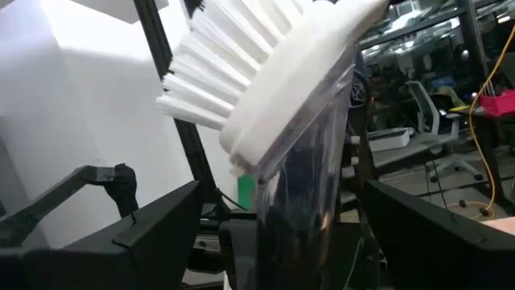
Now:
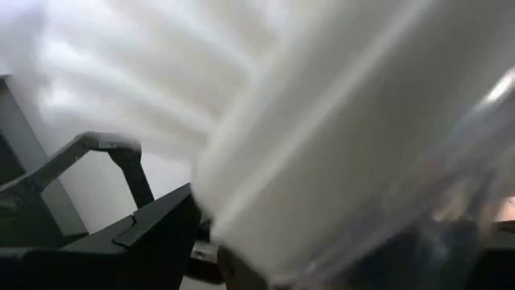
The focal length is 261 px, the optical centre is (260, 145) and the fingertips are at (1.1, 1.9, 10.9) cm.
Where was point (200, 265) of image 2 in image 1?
[202, 256]
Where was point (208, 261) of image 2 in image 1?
[210, 250]
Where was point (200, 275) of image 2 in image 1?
[202, 268]
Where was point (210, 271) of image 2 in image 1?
[212, 263]
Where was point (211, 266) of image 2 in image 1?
[212, 257]
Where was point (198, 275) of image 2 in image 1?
[199, 268]
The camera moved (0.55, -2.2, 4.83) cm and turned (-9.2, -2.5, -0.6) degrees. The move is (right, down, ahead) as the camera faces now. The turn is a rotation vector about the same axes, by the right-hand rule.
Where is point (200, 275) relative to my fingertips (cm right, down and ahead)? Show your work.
Same point in image 1: (202, 268)
Lens distortion: small
With the camera's turn undone = (202, 268) rotated by (9.2, 2.5, 0.6) degrees = (216, 219)
Parallax in y = 219 - 275 = -56 px
Pixels from centre = 219 - 145 = 74 px
Depth = (focal length · move down - pixels from centre · move ahead) / parallax = (261 · (-2.2) - 74 · 4.83) / (-56) = (-574.2 - 357.42) / (-56) = -931.62 / (-56) = 16.6 cm
Right of the camera ≈ -3.9 cm
Down from the camera ≈ 8.4 cm
From the fingertips = (right, down, depth) - fingertips = (-3.9, 8.4, 16.6) - (1.1, 1.9, 10.9) = (-5.0, 6.5, 5.7) cm
Between the fingers? no
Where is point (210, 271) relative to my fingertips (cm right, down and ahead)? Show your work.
Same point in image 1: (212, 263)
Lens distortion: small
With the camera's turn undone = (212, 263) rotated by (9.2, 2.5, 0.6) degrees = (225, 215)
Parallax in y = 215 - 271 = -56 px
Pixels from centre = 215 - 145 = 70 px
Depth = (focal length · move down - pixels from centre · move ahead) / parallax = (261 · (-2.2) - 70 · 4.83) / (-56) = (-574.2 - 338.1) / (-56) = -912.3 / (-56) = 16.3 cm
Right of the camera = (x - centre x) · depth / focal length = (210 - 260) · 16.3 / 261 = -3.1 cm
Down from the camera = (y - centre y) · depth / focal length = (271 - 145) · 16.3 / 261 = 7.9 cm
From the fingertips = (right, down, depth) - fingertips = (-3.1, 7.9, 16.3) - (1.1, 1.9, 10.9) = (-4.2, 6.0, 5.4) cm
Between the fingers? no
